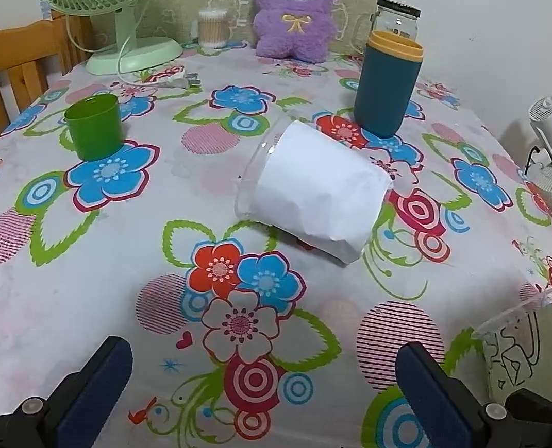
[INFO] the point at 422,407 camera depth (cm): 8
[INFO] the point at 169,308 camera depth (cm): 16
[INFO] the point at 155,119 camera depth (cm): 31
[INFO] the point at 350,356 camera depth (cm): 16
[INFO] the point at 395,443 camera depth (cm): 12
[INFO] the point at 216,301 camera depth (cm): 17
